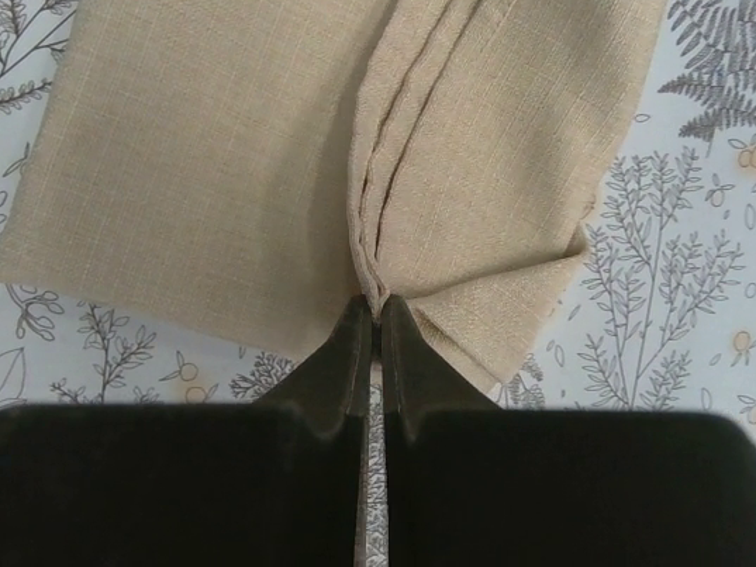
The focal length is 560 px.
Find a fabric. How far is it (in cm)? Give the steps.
Pixel: (385, 96)
Opposite edges: (78, 16), (611, 155)
Size in pixels = √((611 - 78)² + (155 - 16)²) = 551 px
Physical size ≈ 16.8 cm
Distance = focal length · physical size / size in pixels = 560 · 16.8 / 551 = 17.1 cm
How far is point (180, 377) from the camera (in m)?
0.187
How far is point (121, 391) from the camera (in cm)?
18.4
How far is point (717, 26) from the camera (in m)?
0.209
